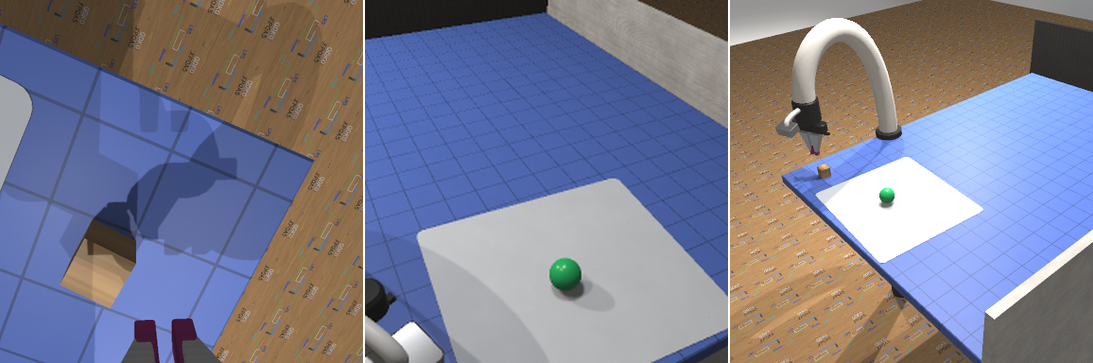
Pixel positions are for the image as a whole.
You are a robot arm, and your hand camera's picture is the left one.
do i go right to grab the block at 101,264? no
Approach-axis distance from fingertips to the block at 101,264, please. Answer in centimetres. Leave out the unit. 3.3
